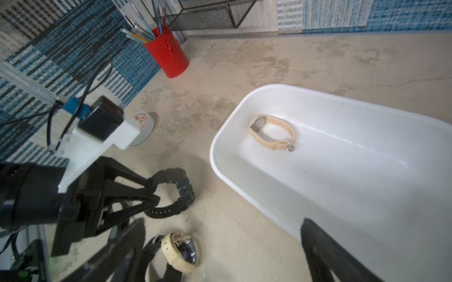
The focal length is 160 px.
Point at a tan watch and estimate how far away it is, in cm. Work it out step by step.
Position in the image: (259, 120)
Edges: (249, 128), (295, 138)
Apparent span = √((295 - 249)² + (138 - 128)²) = 47 px
Physical span ≈ 7.7 cm
Distance from the camera = focal length · physical span / apparent span = 160 · 7.7 / 47 = 26.2 cm
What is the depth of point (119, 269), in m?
0.08
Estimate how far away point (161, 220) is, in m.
0.29
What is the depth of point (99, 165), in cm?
19.7
